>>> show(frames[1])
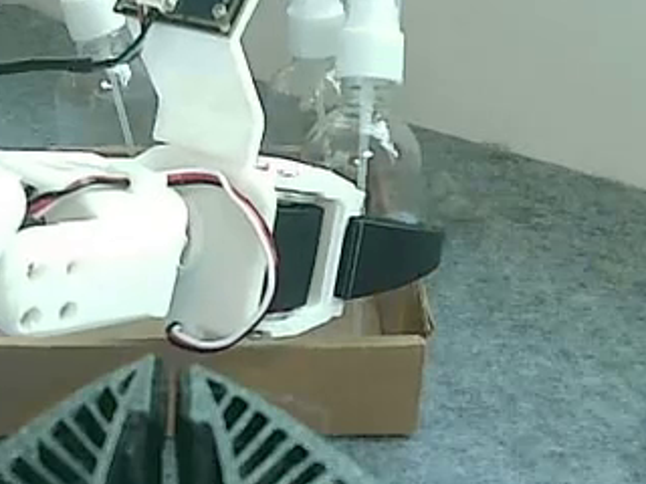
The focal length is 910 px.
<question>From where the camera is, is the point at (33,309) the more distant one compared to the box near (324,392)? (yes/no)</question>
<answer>no</answer>
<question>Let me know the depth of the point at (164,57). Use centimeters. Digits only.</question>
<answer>23</answer>
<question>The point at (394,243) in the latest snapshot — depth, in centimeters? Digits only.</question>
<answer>27</answer>
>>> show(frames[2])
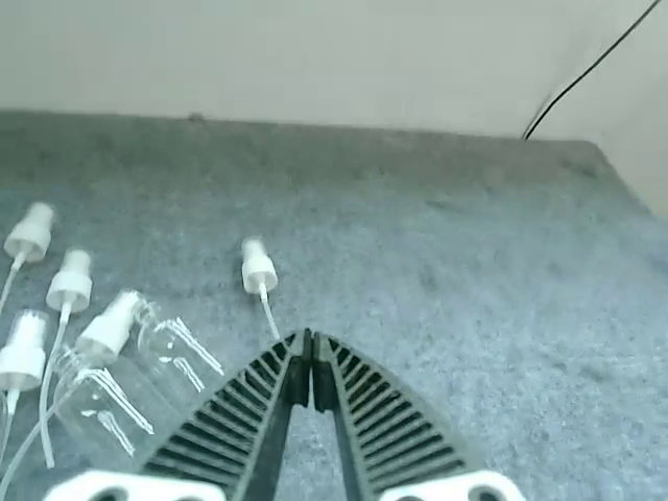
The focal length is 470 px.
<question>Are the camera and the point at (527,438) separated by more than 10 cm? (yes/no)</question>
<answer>yes</answer>
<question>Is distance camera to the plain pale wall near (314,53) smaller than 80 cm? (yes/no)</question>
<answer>yes</answer>
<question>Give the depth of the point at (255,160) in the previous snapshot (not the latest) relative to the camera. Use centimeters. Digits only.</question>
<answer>24</answer>
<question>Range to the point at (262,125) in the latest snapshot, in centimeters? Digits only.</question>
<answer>48</answer>
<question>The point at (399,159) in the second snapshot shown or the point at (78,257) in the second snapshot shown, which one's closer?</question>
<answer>point at (78,257) in the second snapshot shown</answer>
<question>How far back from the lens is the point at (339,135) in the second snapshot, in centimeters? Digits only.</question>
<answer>50</answer>
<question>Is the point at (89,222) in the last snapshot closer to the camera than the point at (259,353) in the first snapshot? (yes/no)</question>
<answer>no</answer>
